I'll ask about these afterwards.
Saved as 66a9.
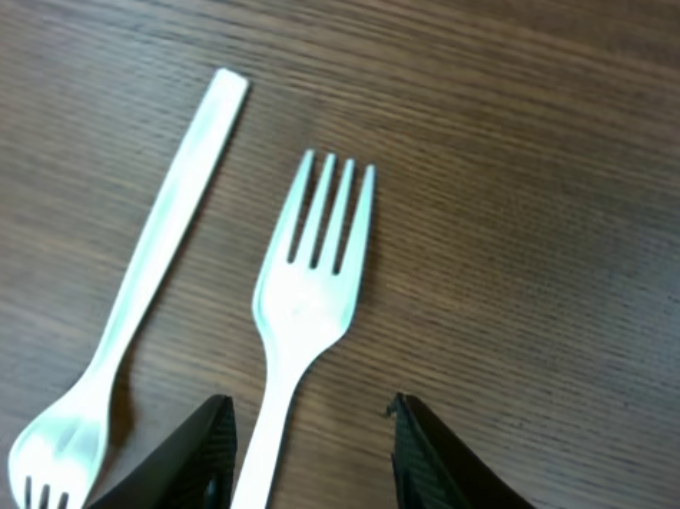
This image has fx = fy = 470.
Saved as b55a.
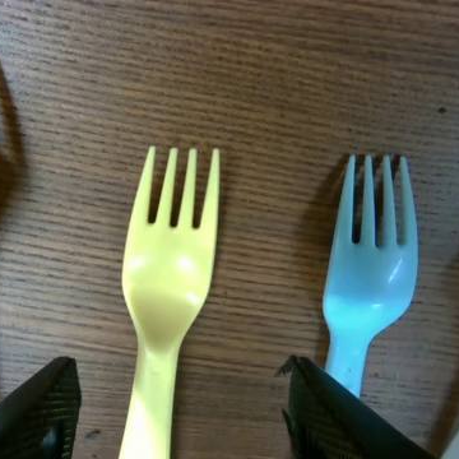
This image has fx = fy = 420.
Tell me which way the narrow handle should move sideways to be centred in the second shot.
Right.
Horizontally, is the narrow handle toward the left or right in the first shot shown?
Left.
